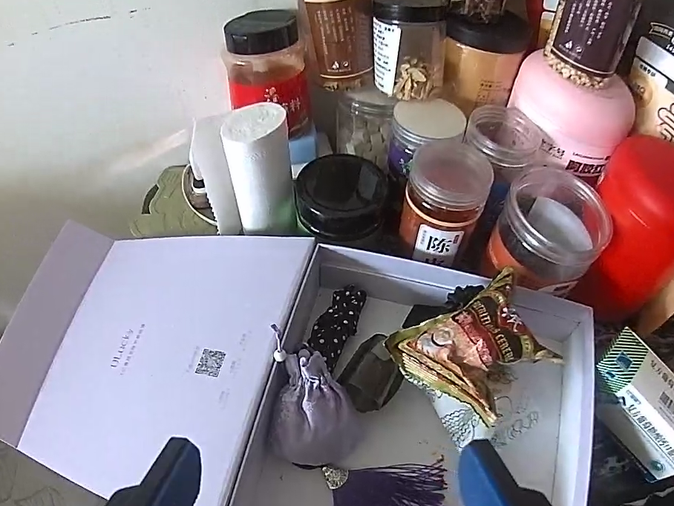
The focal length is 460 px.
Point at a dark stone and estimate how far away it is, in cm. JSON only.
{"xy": [375, 371], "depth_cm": 30.2}
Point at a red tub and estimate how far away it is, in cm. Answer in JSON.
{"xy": [657, 218], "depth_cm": 25.7}
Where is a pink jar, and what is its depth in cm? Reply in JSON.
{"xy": [571, 107], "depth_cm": 28.3}
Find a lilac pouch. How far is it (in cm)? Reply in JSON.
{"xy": [315, 415], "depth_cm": 28.7}
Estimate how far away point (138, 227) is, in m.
0.42
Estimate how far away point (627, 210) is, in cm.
27.5
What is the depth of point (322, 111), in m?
0.39
